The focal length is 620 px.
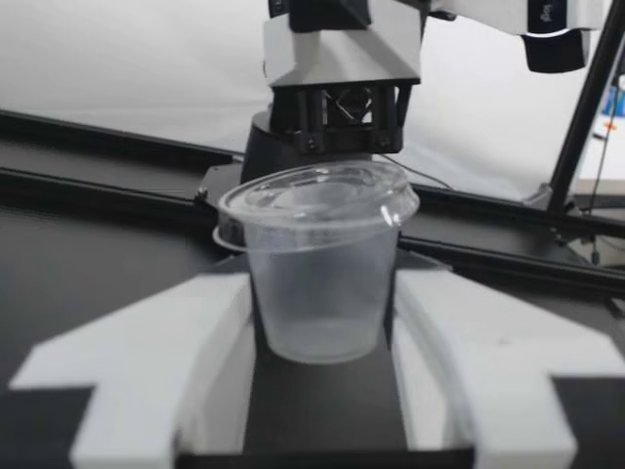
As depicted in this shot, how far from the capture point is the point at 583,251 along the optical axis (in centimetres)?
70.7

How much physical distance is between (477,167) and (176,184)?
1.387ft

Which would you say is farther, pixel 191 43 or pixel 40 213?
pixel 191 43

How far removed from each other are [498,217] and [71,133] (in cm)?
50.3

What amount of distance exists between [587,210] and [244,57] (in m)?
0.51

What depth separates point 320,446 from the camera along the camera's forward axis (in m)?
0.35

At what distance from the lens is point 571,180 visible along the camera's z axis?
2.434 ft

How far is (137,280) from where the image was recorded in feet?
1.54

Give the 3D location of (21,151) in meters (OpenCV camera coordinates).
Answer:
(-0.327, -0.084, 0.656)

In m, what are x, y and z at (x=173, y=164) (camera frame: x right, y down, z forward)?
(-0.179, -0.075, 0.703)

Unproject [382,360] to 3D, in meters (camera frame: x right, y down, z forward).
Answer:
(0.035, 0.090, 0.437)

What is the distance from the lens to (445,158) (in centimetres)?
87.2

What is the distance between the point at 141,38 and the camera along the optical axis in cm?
82.1

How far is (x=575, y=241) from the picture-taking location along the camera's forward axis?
2.393ft

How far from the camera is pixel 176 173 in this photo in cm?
67.8

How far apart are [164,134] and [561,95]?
51.9 centimetres

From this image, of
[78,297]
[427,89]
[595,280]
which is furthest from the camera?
[427,89]

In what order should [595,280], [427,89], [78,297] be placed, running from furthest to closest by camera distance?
1. [427,89]
2. [595,280]
3. [78,297]

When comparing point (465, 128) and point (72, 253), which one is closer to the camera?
point (72, 253)

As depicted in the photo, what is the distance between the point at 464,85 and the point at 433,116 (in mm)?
58

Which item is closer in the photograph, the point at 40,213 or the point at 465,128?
the point at 40,213

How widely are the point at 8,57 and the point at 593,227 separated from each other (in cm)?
75.4

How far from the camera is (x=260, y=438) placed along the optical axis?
1.136 feet
